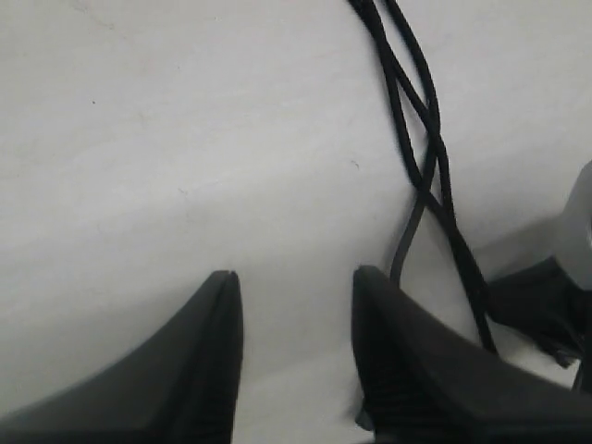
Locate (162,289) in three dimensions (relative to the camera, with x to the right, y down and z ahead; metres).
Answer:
(-0.080, 0.053, 0.277)

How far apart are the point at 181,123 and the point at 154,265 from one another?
0.290ft

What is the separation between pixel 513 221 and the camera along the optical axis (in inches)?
12.61

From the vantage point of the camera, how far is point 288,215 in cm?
29.3

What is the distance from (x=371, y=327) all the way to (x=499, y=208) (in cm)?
25.5

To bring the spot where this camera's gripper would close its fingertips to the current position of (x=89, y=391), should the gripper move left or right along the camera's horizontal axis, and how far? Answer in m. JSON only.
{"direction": "left", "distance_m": 0.031}

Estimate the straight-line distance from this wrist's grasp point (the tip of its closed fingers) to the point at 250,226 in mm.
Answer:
172

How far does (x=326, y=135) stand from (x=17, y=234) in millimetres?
194

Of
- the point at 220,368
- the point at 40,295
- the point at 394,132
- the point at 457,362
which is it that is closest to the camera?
the point at 457,362

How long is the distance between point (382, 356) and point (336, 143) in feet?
0.72

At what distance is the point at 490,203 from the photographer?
1.043ft

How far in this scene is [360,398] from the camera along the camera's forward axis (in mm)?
295

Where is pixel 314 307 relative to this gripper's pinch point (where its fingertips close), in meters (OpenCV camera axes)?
(0.012, 0.036, 0.173)

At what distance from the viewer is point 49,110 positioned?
270mm

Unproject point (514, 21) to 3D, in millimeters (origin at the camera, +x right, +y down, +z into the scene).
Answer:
(157, -128, 328)

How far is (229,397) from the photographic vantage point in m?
0.10

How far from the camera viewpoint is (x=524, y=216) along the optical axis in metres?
0.32

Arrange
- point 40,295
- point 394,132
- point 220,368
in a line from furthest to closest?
point 394,132, point 40,295, point 220,368

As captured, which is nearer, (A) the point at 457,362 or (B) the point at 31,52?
(A) the point at 457,362

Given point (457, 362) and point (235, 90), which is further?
point (235, 90)

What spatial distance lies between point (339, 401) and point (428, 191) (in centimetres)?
14.9

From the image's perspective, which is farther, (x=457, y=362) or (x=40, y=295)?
(x=40, y=295)

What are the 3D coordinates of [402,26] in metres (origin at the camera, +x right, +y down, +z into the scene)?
(0.073, -0.118, 0.308)

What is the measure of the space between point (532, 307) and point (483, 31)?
0.19 meters

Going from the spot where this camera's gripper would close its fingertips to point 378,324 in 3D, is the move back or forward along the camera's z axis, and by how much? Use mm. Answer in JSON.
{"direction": "back", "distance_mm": 28}

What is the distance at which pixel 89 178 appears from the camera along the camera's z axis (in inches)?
10.71

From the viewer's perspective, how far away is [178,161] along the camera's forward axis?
0.924 feet
